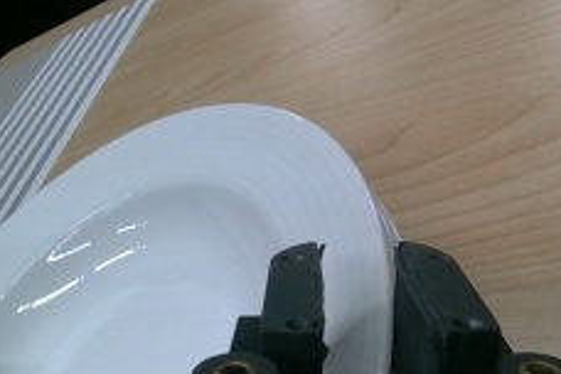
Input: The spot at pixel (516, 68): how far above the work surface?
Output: Its height is 0.0 cm.
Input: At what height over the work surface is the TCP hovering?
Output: The drop is 5.7 cm.
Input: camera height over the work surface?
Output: It's 14.3 cm up.
